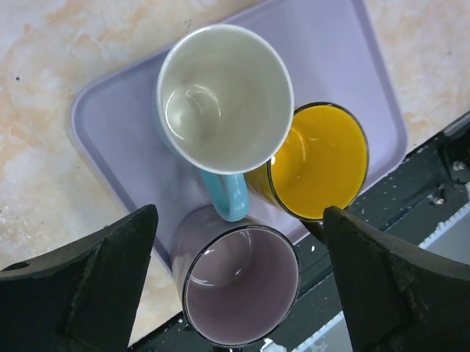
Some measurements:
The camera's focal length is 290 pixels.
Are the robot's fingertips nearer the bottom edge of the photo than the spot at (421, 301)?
no
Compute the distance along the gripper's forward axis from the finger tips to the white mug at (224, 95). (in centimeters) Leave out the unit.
12
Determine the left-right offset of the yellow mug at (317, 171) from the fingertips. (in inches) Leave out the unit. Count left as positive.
-3
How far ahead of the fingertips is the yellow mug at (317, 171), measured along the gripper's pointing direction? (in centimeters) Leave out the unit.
10
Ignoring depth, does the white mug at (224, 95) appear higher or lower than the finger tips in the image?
higher
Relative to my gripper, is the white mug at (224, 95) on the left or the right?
left
